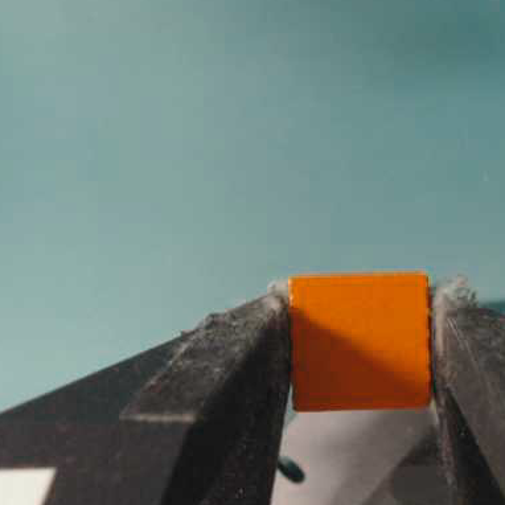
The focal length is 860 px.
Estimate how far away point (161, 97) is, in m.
0.316
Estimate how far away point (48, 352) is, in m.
0.318
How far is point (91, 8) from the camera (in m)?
0.318
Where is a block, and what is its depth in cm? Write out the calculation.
Position in the image: (360, 325)
Endpoints: (358, 273), (362, 408)
Size in pixels = sqrt((362 - 358)^2 + (408 - 273)^2) = 135 px
Real size ≈ 2.5 cm
Depth = focal length * real size / size in pixels = 860 * 2.5 / 135 = 15.9 cm
